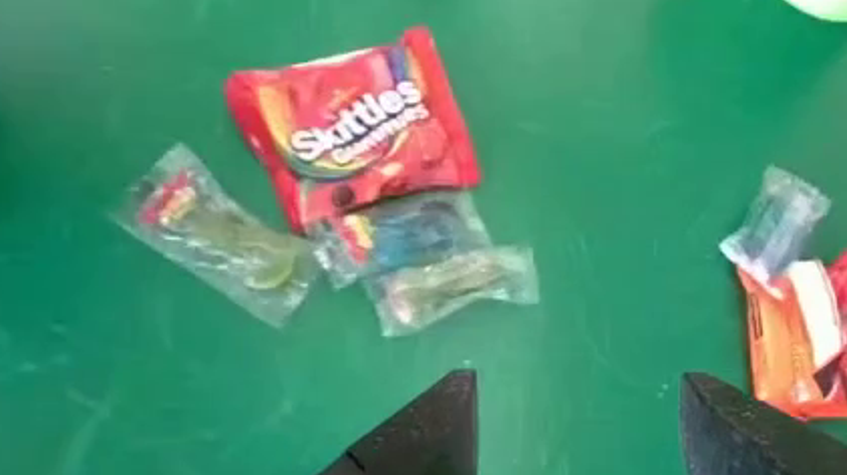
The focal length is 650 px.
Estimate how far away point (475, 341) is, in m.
0.284
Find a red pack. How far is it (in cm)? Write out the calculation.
Location: (349, 119)
Edges: (256, 154), (455, 103)
Size in the image = sqrt((455 - 256)**2 + (154 - 103)**2) = 205 px
Real size ~ 9.0 cm
Depth = focal length * real size / size in the image = 650 * 9.0 / 205 = 28.5 cm
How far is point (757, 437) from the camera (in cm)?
8.0
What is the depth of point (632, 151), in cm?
33.3
